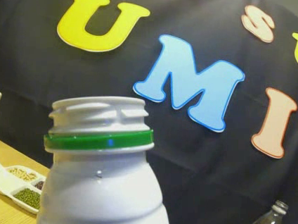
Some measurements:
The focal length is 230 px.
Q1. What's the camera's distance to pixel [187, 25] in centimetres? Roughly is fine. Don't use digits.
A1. eighty-six centimetres

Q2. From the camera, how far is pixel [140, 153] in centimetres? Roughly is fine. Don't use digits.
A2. eight centimetres

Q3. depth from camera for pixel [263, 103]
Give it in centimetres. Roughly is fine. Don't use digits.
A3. eighty-one centimetres

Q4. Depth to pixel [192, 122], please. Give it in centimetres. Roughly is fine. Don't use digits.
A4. seventy-eight centimetres

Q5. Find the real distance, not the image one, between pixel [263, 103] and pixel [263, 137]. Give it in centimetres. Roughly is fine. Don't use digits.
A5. fourteen centimetres

